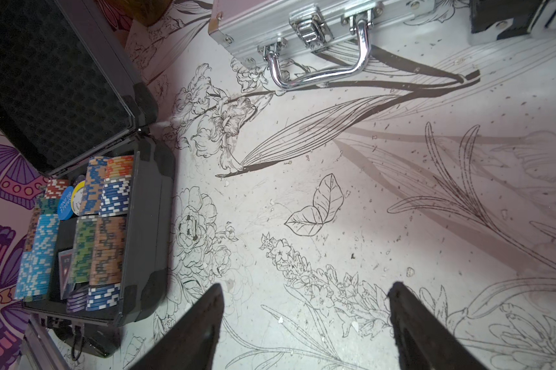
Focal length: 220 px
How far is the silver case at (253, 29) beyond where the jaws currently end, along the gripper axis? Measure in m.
0.190 meters.

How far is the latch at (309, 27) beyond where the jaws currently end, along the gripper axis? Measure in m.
0.169 meters.

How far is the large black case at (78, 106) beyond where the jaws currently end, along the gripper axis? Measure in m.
0.254 meters.

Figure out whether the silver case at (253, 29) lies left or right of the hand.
Left.

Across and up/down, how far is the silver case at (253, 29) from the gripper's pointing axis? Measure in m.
Left by 0.053 meters; up by 0.110 meters.

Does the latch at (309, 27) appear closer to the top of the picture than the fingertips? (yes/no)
Yes.

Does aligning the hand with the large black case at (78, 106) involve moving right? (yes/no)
No.

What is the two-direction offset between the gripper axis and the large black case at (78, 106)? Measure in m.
Left by 0.327 meters; up by 0.028 meters.

